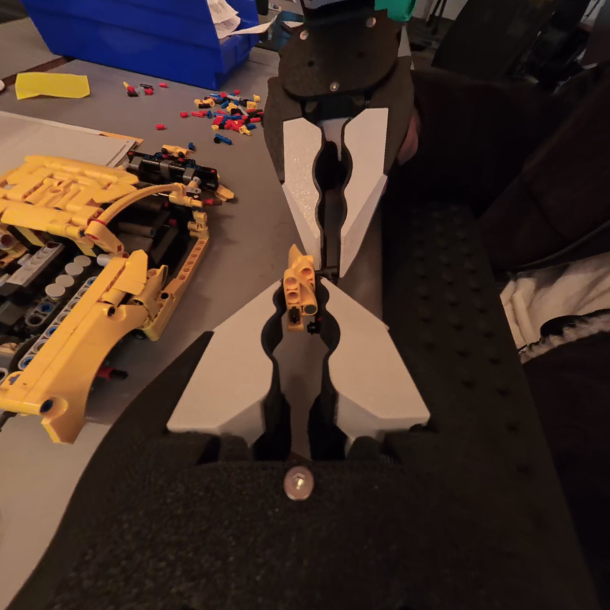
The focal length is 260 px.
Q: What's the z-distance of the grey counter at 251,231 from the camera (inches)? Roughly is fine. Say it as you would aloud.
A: Ten inches.
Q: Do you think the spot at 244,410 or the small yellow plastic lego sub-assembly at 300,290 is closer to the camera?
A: The spot at 244,410.
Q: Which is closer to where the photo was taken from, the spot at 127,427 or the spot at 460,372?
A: The spot at 127,427.
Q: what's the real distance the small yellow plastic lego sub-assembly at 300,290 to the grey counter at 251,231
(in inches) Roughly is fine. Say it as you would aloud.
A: Six inches.
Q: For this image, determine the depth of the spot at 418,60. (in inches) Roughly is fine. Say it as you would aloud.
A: Forty-two inches.
